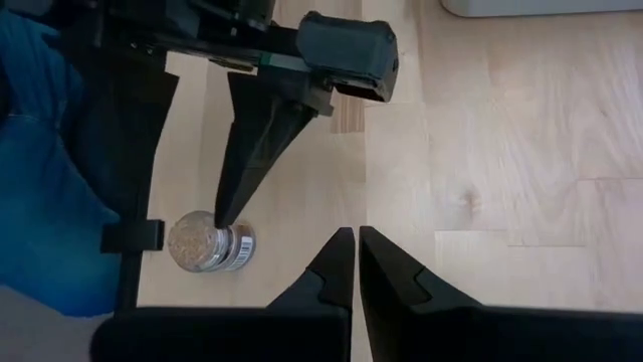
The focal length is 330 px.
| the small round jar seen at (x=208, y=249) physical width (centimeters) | 3.6 |
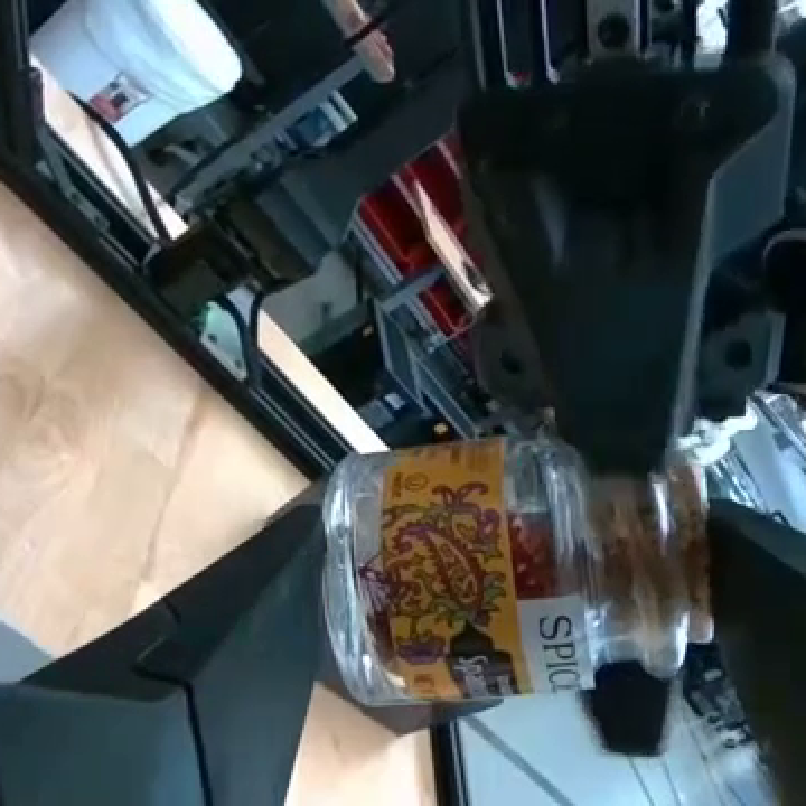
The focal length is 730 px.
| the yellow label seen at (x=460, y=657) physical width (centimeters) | 1.8 |
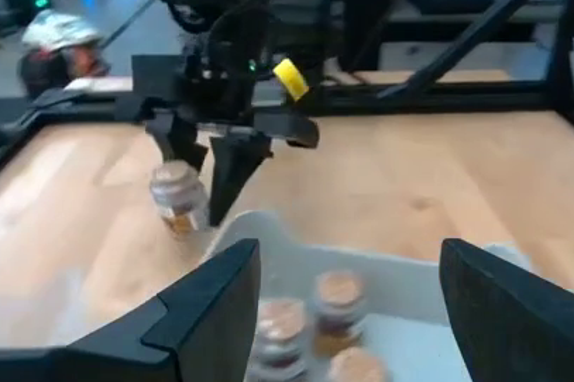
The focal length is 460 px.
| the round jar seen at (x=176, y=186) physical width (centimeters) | 4.0 |
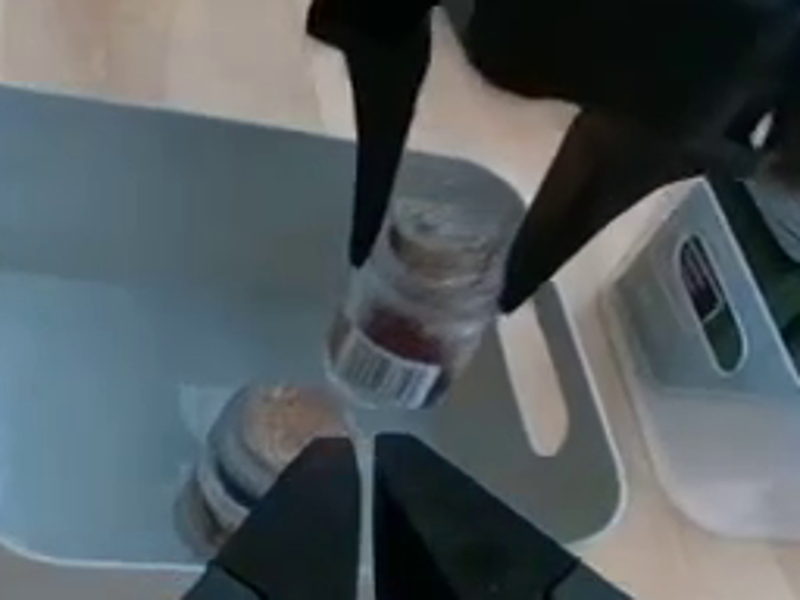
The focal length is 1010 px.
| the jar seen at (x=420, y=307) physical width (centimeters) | 3.9 |
